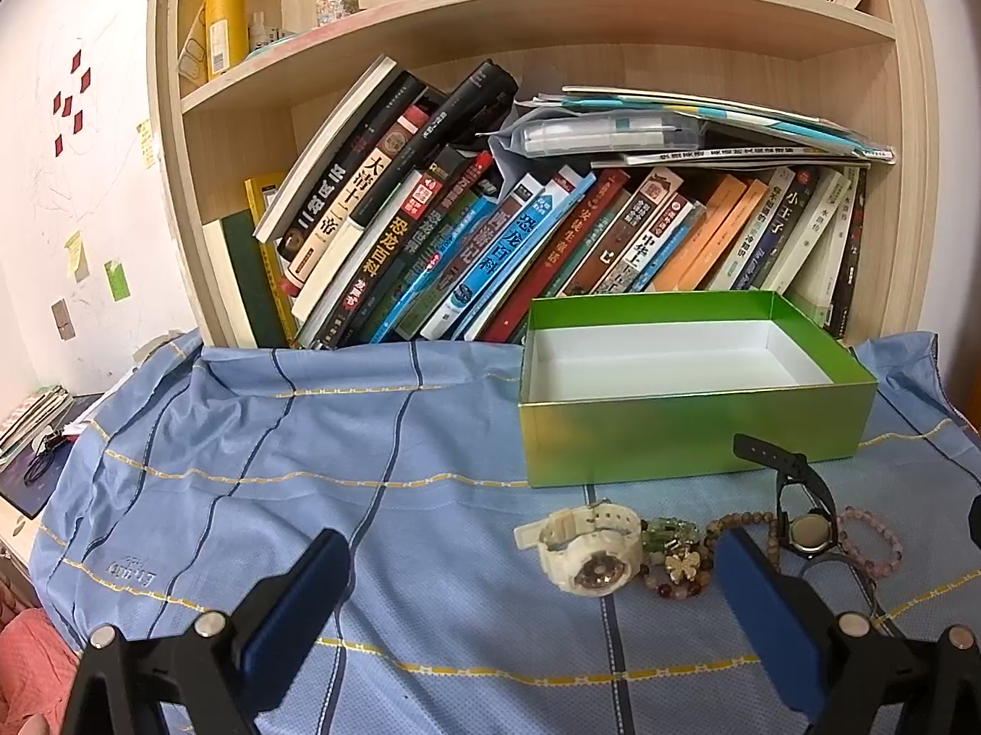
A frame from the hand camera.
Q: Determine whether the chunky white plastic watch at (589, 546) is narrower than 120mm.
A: yes
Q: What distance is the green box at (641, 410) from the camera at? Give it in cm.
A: roughly 28.1cm
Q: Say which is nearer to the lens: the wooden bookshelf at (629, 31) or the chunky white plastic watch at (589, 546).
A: the chunky white plastic watch
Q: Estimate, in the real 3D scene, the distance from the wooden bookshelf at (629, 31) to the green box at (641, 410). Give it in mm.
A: roughly 466mm
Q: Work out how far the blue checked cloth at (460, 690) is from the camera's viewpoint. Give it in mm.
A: roughly 192mm
